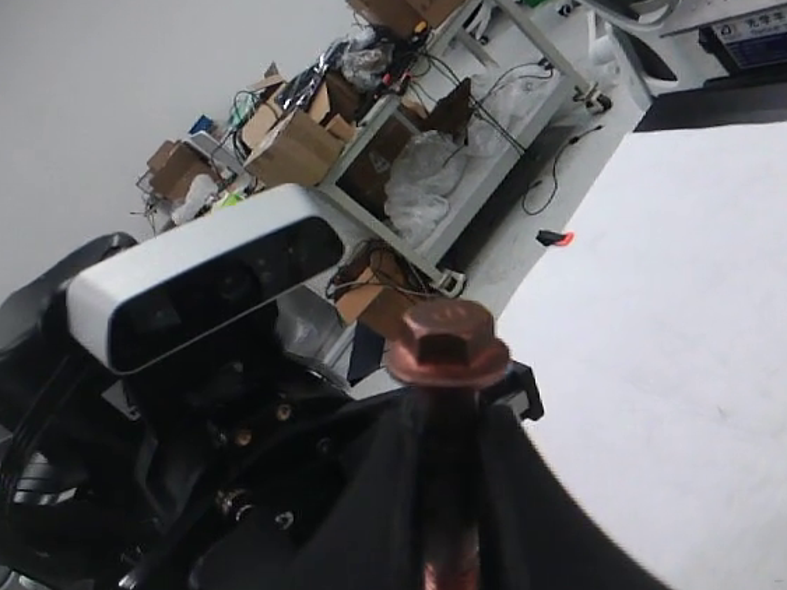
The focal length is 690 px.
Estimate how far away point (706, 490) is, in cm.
47.7
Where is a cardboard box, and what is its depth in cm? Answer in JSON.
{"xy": [175, 164], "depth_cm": 393.2}
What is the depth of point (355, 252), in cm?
317.6
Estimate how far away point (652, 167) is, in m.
0.792
